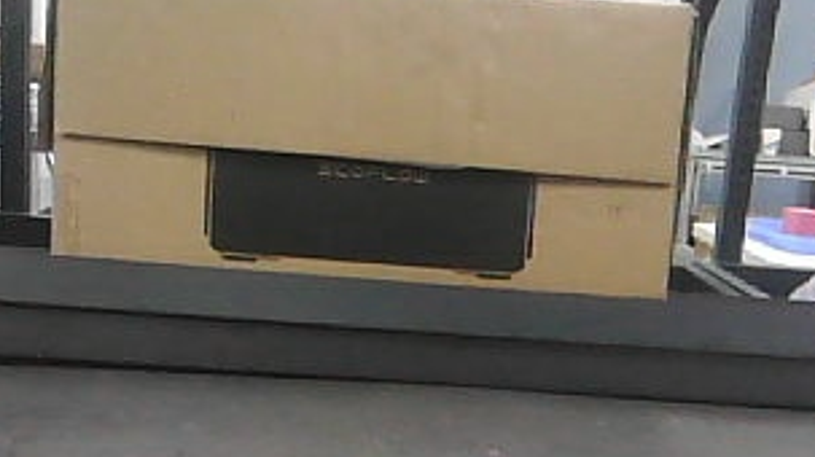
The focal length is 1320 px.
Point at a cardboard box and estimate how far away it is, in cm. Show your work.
Position in the image: (283, 122)
Edges: (55, 102), (677, 151)
Size in the image = sqrt((677 - 55)**2 + (151 - 102)**2) = 624 px
Actual size ~ 44.0 cm
Distance = focal length * actual size / size in the image = 1320 * 44.0 / 624 = 93.1 cm
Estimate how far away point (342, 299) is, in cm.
93.6
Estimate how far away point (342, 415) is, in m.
0.866
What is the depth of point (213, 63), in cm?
91.9
